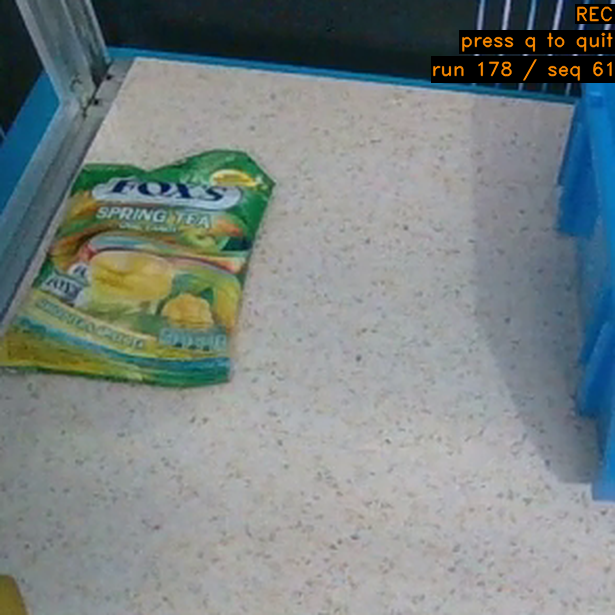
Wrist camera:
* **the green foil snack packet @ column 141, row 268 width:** 0.12 m
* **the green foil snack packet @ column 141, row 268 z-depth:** 0.48 m
